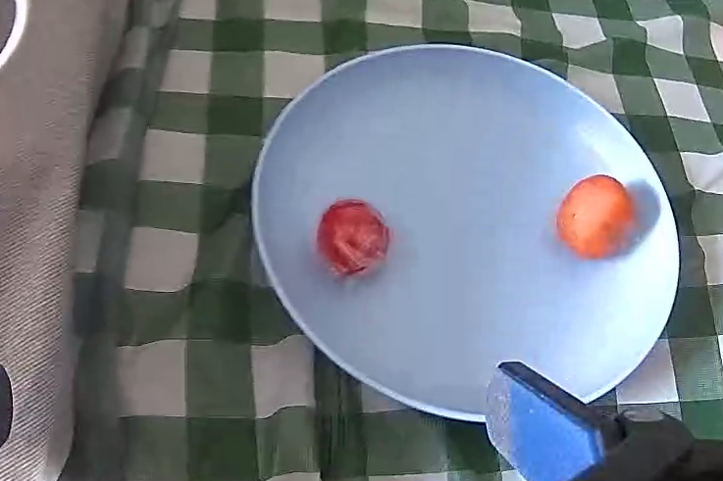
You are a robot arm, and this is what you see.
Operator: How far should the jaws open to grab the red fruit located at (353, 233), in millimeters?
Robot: My estimate is 29 mm.
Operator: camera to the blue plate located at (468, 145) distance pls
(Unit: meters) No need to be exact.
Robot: Approximately 0.35 m.
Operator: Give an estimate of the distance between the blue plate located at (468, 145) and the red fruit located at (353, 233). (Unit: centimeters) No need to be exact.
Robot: Best guess: 9 cm.
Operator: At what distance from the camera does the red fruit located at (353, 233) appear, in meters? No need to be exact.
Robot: Estimated at 0.30 m.
